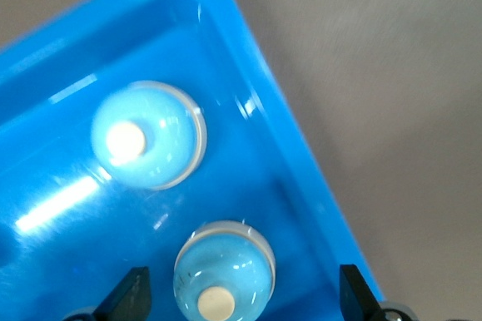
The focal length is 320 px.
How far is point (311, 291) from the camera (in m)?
0.215
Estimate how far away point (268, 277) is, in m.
0.187
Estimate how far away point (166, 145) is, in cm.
17.1
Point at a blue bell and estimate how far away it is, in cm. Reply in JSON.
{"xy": [224, 280], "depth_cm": 17.5}
